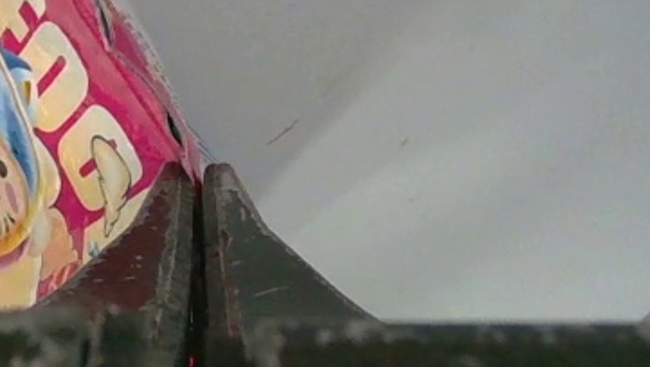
Operator: Need the closer of the surface at (107, 292) and the surface at (526, 303) to the camera.
Robot: The surface at (107, 292).
Operator: Estimate the distance that separates the surface at (38, 285) and the surface at (526, 303).
Robot: Around 40.1 cm.
Operator: Between the surface at (38, 285) and the surface at (562, 153), how much farther out is the latter?
Robot: Around 37.4 cm.
Operator: Which is closer to where the photo was taken from, the surface at (496, 204) or the surface at (11, 256)?
Robot: The surface at (11, 256).
Operator: Is the surface at (582, 164) in excess of 20 cm from the lens?
Robot: Yes.
